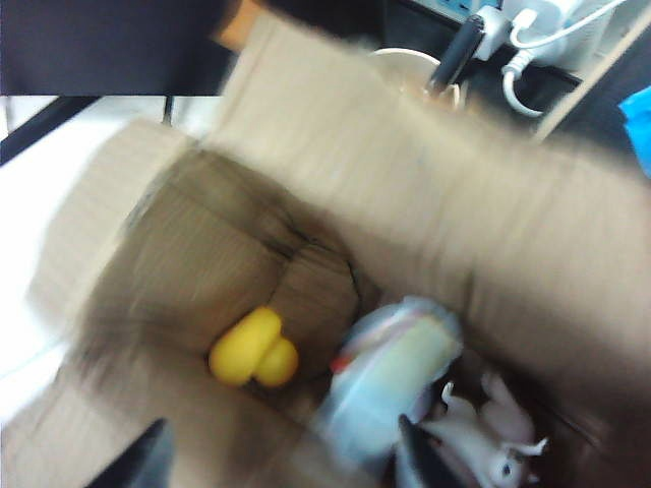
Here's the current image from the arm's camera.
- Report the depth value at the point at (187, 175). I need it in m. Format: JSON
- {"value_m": 0.192}
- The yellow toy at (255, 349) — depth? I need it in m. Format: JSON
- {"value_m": 0.242}
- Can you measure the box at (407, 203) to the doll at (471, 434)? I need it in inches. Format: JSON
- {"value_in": 4.3}
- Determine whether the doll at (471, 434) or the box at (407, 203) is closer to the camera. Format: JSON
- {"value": "box"}
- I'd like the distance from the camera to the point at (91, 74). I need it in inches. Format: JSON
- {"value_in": 13.2}
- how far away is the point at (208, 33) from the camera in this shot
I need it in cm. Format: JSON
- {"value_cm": 28.9}
